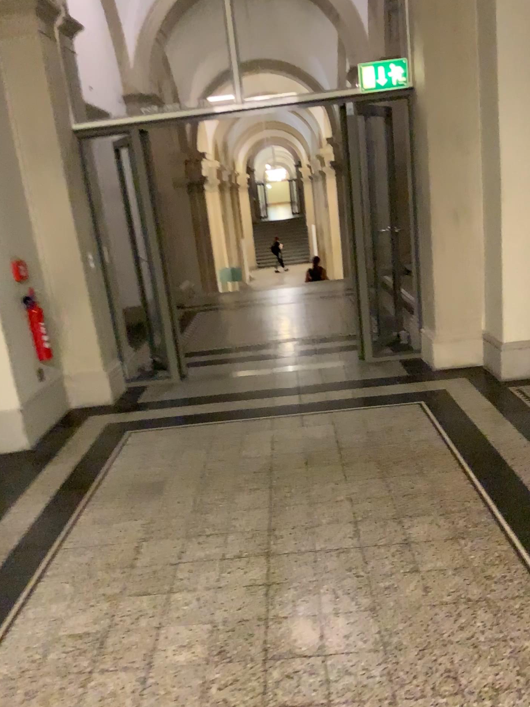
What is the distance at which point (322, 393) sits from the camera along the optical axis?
452 centimetres

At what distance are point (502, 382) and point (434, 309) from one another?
768mm

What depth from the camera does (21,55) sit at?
166 inches

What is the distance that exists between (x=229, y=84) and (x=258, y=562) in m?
3.68

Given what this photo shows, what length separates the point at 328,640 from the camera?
2.08 meters

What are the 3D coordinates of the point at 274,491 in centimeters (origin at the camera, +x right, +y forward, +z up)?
(5, 317, -73)

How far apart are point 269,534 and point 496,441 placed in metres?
1.48

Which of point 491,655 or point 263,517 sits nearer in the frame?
point 491,655

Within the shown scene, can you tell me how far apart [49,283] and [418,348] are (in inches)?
118

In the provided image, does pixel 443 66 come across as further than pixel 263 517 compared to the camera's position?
Yes

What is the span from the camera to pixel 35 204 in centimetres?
445

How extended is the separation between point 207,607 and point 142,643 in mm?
274

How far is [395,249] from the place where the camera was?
497cm

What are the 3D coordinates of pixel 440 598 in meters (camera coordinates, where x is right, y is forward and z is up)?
(0.65, 2.23, -0.91)

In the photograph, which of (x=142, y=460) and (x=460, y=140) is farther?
(x=460, y=140)

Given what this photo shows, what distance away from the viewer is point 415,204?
185 inches

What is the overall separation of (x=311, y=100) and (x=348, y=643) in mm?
3932

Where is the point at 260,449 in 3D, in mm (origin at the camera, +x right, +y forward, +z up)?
(-27, 3740, -599)

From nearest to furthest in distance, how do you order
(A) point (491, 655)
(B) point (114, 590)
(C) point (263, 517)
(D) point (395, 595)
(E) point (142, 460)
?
(A) point (491, 655)
(D) point (395, 595)
(B) point (114, 590)
(C) point (263, 517)
(E) point (142, 460)

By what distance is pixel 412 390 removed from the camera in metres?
4.39

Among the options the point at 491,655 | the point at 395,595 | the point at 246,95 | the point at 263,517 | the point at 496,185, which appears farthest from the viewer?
the point at 246,95

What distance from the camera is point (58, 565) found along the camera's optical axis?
272 cm

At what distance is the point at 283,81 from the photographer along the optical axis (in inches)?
190
